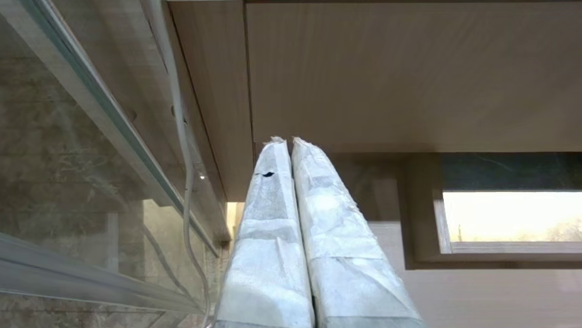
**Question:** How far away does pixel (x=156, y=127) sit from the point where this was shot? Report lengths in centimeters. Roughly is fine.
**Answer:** Roughly 36 centimeters from the viewpoint.

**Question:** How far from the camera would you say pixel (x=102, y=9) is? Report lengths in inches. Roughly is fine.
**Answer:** About 9 inches.

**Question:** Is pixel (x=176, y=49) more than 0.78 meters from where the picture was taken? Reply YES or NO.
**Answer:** NO

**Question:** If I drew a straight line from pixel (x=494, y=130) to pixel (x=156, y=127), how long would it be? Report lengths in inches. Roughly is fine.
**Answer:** Estimated: 16 inches.

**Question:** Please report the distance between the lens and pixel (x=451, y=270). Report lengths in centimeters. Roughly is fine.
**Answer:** It's 74 centimeters away.

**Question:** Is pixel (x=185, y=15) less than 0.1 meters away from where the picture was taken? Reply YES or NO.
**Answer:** NO

